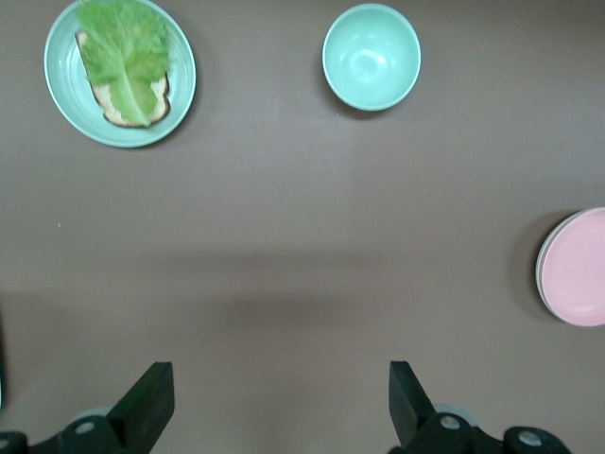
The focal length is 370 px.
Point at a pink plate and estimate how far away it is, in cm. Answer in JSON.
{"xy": [577, 270], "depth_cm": 60.0}
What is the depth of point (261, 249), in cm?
56.7
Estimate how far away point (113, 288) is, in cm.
56.1
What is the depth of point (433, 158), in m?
0.568
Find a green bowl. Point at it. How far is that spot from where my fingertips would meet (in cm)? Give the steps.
Where the fingertips would meet: at (282, 369), depth ≈ 16.4 cm
Green bowl: at (371, 57), depth ≈ 52.9 cm
Ahead = object depth - fingertip depth = 52.9 - 16.4 = 36.5 cm
Right of the fingertips ≈ 10.5 cm
Down from the fingertips ≈ -31.4 cm
Straight-line distance = √(ahead² + right² + down²) = √(36.5² + 10.5² + (-31.4)²) = 49.3 cm
